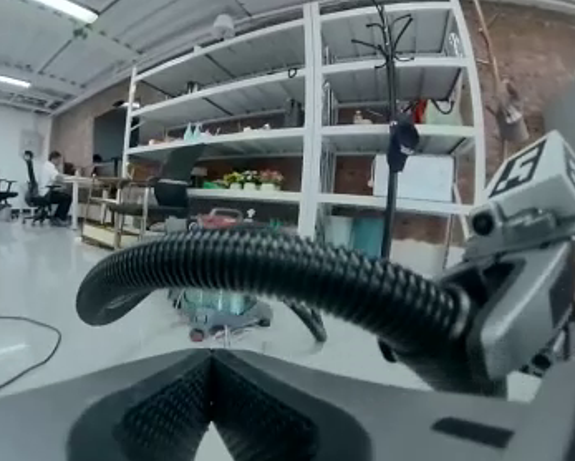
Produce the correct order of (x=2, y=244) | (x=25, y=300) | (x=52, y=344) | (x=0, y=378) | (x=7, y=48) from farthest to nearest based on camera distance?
(x=7, y=48) → (x=2, y=244) → (x=25, y=300) → (x=52, y=344) → (x=0, y=378)

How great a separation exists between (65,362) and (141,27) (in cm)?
400.9

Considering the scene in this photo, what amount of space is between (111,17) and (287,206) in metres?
3.375

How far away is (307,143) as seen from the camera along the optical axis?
1.625m

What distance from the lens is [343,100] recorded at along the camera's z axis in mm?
2053

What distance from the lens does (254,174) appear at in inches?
80.72

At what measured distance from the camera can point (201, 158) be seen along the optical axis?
2.596 meters

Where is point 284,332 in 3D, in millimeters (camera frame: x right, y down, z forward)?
(-1, 424, 1027)

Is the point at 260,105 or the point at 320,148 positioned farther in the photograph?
the point at 260,105

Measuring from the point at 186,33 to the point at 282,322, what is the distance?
3.879 m

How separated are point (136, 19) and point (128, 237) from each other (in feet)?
9.758

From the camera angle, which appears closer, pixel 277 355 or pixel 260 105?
pixel 277 355

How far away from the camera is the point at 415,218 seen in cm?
206.8

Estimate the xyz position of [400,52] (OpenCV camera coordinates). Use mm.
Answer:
(1046, -1469, 1901)

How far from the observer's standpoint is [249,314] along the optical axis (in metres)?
0.960

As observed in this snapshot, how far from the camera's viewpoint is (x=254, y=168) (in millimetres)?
2449

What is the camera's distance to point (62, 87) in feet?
10.677

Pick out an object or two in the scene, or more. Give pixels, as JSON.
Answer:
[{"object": "hose", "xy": [272, 277]}]
